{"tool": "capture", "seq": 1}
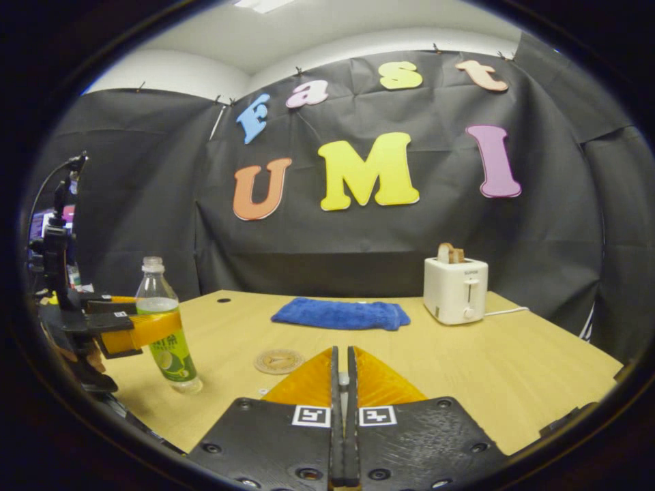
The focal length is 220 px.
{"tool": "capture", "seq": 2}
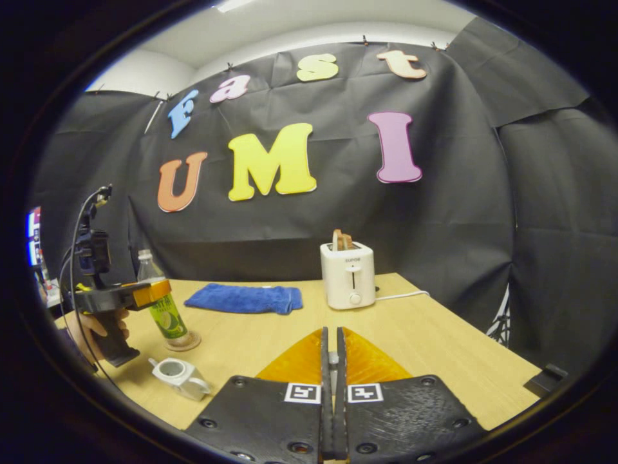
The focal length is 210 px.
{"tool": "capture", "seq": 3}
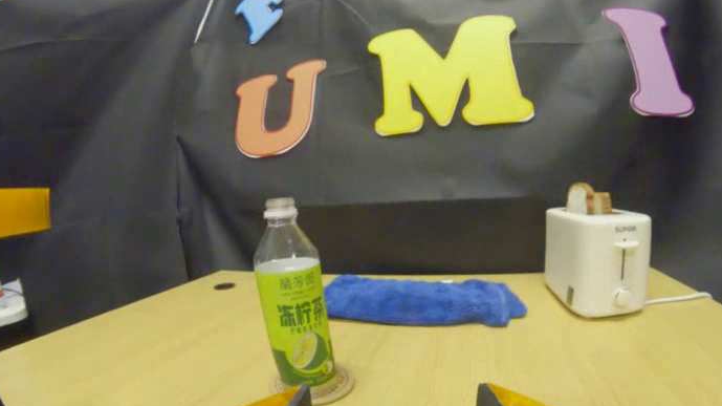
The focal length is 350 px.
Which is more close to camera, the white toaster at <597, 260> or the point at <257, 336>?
white toaster at <597, 260>
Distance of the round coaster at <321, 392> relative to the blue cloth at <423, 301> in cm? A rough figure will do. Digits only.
28
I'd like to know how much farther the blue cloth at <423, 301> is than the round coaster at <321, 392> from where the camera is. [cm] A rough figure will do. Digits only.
24
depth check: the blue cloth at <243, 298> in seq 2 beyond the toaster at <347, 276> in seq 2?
Yes.
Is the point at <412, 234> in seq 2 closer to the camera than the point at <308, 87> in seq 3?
Yes.
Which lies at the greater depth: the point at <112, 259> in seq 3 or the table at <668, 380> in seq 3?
point at <112, 259> in seq 3
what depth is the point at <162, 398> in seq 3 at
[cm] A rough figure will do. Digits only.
28
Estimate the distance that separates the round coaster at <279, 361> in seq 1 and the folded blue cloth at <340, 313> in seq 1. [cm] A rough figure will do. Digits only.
27
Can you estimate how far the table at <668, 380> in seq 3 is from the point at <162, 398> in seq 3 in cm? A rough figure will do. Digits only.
55
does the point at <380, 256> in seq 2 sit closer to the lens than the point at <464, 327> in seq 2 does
No.
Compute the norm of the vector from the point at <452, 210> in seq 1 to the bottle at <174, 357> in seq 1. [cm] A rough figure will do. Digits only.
81
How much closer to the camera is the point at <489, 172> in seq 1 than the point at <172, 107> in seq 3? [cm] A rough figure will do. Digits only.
50
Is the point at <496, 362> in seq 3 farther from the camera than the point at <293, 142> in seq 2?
No.
